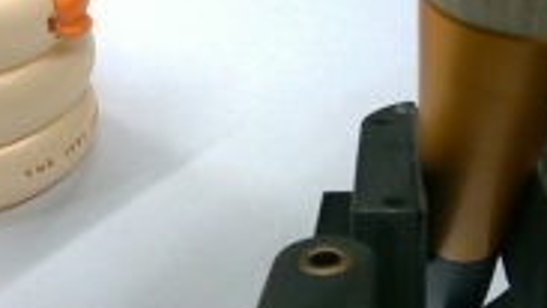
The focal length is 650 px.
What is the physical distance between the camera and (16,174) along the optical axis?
27.1 centimetres

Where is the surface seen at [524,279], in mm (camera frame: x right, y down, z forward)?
(33, 17, 82)

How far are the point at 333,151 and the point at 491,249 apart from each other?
0.244 meters

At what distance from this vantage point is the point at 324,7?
0.443 meters

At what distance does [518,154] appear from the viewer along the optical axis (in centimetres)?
7.2

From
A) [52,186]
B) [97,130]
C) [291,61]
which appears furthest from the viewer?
[291,61]

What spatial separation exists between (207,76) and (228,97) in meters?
0.021

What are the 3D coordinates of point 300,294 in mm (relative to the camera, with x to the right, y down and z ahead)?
(3, 14, 66)

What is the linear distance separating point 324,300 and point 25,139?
0.742ft

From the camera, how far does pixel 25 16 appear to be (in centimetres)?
23.4

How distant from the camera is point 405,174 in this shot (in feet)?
0.269

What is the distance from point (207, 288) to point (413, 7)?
0.910 feet

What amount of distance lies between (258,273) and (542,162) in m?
0.204

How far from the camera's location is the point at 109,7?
41.2cm

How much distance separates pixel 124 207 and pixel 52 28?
8.5cm

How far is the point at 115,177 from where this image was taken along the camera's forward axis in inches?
12.05

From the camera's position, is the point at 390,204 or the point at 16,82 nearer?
the point at 390,204

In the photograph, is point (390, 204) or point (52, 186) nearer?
point (390, 204)

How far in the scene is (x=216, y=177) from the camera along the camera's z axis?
0.313 meters

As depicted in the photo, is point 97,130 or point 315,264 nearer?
point 315,264

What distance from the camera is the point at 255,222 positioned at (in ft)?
0.965

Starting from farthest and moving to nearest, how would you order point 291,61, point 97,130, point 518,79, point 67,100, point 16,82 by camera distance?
1. point 291,61
2. point 97,130
3. point 67,100
4. point 16,82
5. point 518,79

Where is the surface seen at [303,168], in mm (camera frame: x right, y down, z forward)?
(16, 7, 323)
